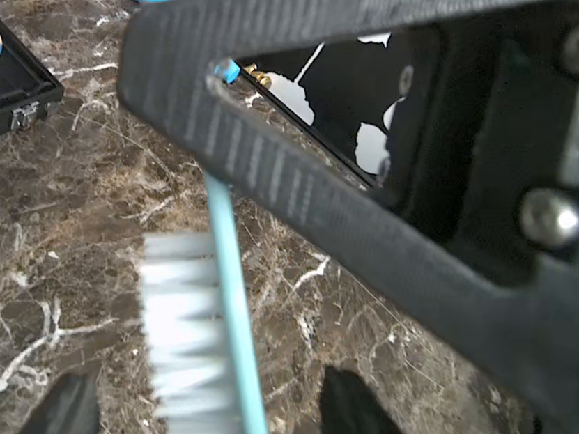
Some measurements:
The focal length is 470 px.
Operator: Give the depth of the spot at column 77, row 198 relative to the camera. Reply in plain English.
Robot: The camera sees the spot at column 77, row 198 at a depth of 39.9 cm.
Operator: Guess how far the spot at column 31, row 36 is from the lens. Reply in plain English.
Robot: The distance from the camera to the spot at column 31, row 36 comes out to 48.1 cm.
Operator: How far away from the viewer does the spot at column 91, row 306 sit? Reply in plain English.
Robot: The spot at column 91, row 306 is at a depth of 35.8 cm.
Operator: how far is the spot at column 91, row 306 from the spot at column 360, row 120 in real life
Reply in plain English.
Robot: The segment joining the spot at column 360, row 120 and the spot at column 91, row 306 has a length of 45.4 cm.
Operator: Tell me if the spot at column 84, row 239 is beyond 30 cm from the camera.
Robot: yes
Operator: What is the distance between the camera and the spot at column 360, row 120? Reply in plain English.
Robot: From where the picture was taken, the spot at column 360, row 120 is about 68.2 cm away.
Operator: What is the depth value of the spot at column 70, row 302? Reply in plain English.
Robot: Relative to the camera, the spot at column 70, row 302 sits at a depth of 35.1 cm.
